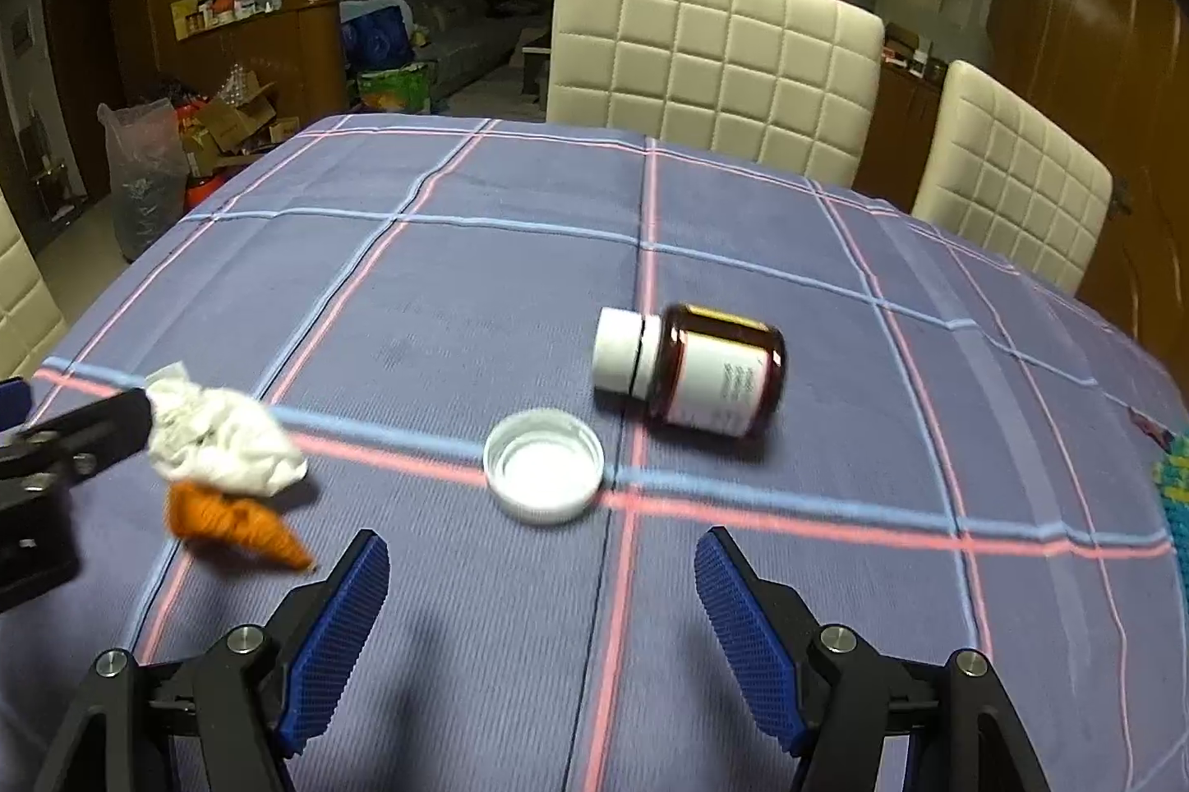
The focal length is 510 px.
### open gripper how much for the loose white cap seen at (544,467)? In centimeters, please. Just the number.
4.1

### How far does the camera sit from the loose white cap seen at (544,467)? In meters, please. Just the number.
0.169

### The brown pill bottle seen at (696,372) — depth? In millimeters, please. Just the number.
161

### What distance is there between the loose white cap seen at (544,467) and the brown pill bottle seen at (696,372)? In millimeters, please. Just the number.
59

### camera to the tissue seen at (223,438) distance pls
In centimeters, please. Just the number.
14.5

